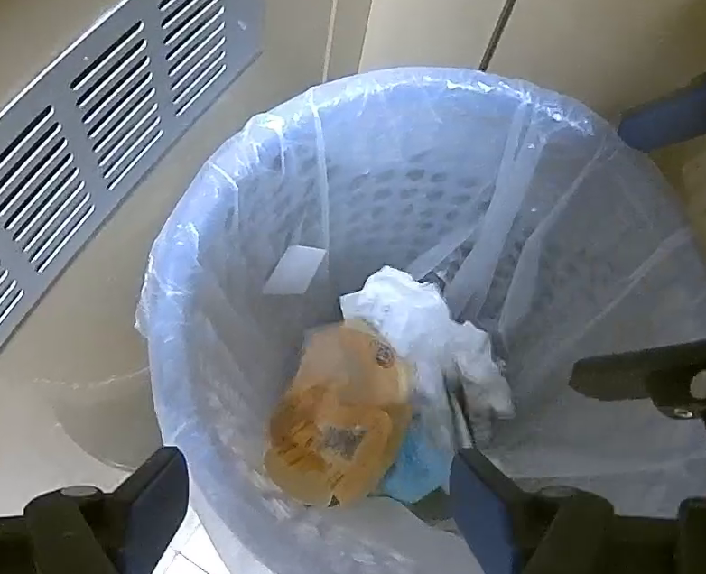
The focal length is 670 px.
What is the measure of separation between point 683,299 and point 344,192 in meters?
0.169

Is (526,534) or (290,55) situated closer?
(526,534)

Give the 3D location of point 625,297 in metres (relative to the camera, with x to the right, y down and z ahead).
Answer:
(0.135, 0.005, 0.316)

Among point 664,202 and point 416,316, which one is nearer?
point 664,202

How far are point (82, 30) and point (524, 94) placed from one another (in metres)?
0.203

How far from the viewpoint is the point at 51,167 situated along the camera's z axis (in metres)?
0.177

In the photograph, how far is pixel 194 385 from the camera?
0.231m

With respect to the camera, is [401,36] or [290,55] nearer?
[290,55]

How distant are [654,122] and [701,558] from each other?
0.168 m

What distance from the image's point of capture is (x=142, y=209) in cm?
24.5

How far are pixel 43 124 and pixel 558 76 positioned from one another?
24.6 centimetres

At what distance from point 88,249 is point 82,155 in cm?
4.6

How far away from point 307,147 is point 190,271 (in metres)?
0.081

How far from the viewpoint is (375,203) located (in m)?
0.346

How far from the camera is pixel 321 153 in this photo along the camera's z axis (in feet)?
0.971

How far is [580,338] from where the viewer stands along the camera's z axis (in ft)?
1.146

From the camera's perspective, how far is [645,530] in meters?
0.088

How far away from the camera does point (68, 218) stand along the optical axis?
199 mm

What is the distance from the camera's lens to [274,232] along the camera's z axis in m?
0.311

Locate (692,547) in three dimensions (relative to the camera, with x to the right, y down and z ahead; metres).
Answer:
(0.045, 0.034, 0.076)

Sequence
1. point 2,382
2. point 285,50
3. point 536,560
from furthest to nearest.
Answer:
point 285,50 > point 2,382 > point 536,560

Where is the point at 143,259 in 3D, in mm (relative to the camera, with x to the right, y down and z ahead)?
(-87, -12, 272)

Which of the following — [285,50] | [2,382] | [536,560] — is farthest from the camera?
[285,50]
